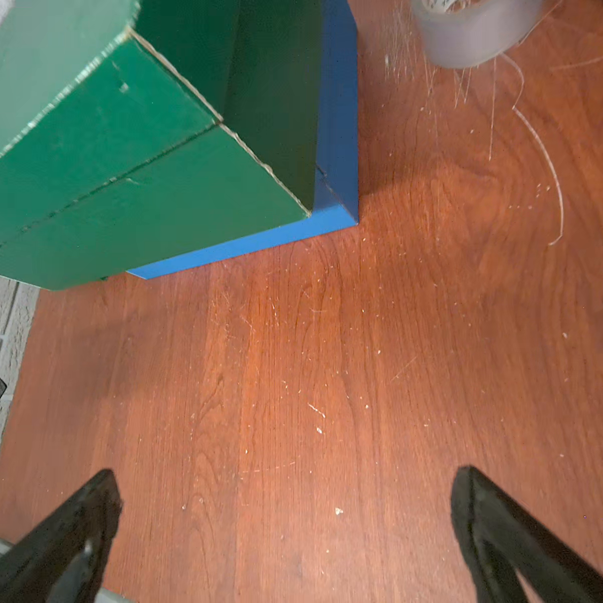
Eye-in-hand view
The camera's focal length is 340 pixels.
Find the left/right offset of the white tape roll @ (x=471, y=34) relative to the tips of the gripper. In centimetres, please. A rough figure will do. Return JSON. Use signs: + is right.
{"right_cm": 14}
how far do the fingers have to go forward to get to the white tape roll @ (x=471, y=34)
In centimetres, please. A rough figure will do. Return JSON.
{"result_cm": 28}
Determine the vertical component, in the gripper camera image, of the white tape roll @ (x=471, y=34)'s offset from the gripper's pointing line. In centimetres, please. A rough figure will do. Return JSON. Count up as positive.
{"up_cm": 14}
